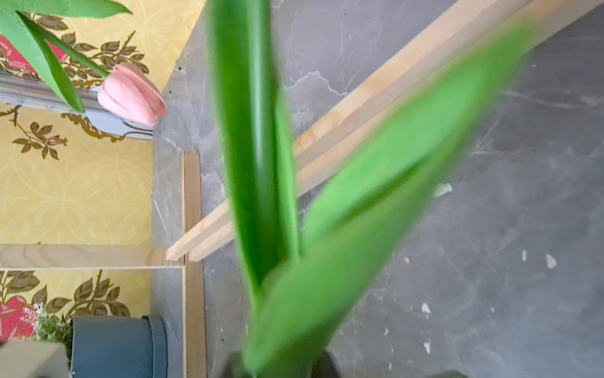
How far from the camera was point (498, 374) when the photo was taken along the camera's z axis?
0.173m

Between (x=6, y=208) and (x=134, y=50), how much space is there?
35.9cm

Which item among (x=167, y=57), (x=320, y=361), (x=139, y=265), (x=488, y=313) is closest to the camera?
(x=320, y=361)

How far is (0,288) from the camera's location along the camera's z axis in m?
0.590

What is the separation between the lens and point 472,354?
18.2 centimetres

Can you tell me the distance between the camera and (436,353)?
196mm

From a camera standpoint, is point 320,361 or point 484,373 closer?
point 320,361

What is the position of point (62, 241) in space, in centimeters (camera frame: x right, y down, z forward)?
(-45.7, 9.2, 66.7)

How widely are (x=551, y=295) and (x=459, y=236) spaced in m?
0.042

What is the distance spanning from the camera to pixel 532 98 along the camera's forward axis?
0.168 meters

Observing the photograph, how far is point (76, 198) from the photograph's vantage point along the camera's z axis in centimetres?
70.0

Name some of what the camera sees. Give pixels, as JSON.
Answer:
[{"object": "pink flower", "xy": [133, 98]}]

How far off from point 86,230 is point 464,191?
2.368 feet

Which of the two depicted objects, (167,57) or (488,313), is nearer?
(488,313)

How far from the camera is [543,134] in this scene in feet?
0.537

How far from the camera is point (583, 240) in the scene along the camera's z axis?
15.1 cm

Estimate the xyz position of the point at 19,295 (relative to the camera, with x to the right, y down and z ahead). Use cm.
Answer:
(-48.8, 17.0, 60.3)

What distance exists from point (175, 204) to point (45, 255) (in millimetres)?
224
